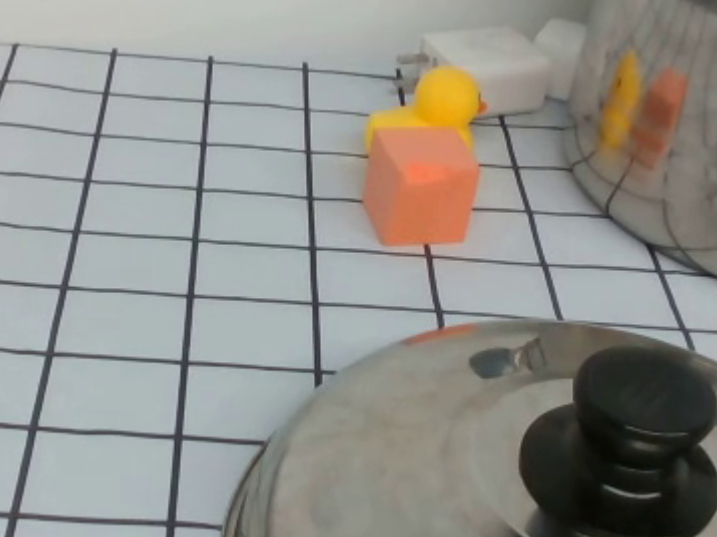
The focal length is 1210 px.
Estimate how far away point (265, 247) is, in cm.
49.2
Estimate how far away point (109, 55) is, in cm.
61.8
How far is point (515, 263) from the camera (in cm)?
50.0
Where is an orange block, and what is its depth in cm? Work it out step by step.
Pixel: (421, 179)
Edges: (420, 129), (420, 243)
Size in pixels = 243 - 129 = 114 px
Actual size ≈ 4.8 cm
Depth = focal length · actual size / size in pixels = 1210 · 4.8 / 114 = 50.9 cm
